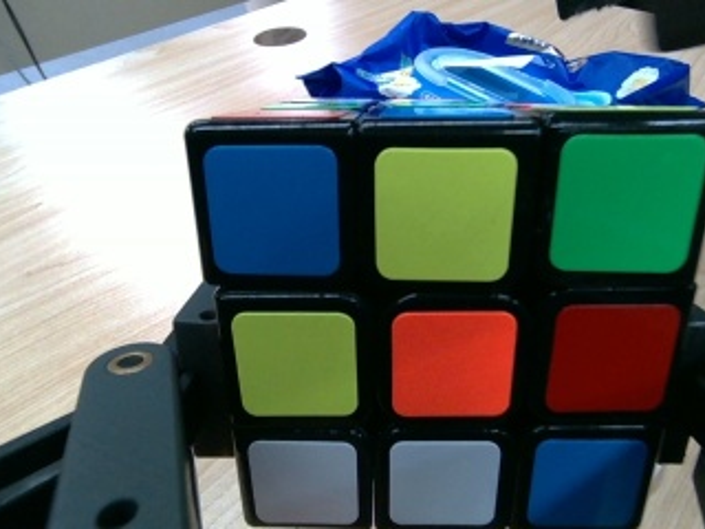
estimated depth of pixel (580,366) ... 2.6 inches.
pixel (188,274)/the cube located at (450,320) farther from lens ... Pixel (188,274).
straight-line distance the cube located at (450,320) to pixel (289,199) ... 1.1 inches.
greater camera distance (pixel (175,349), pixel (7,221)) ... Pixel (7,221).
distance camera to pixel (269,466) ... 3.0 inches.
pixel (560,159) ↔ pixel (7,221) distance ... 11.9 inches.
distance camera to pixel (560,159) ... 2.3 inches.
3D distance between pixel (188,274) and pixel (269,466) ... 6.6 inches.
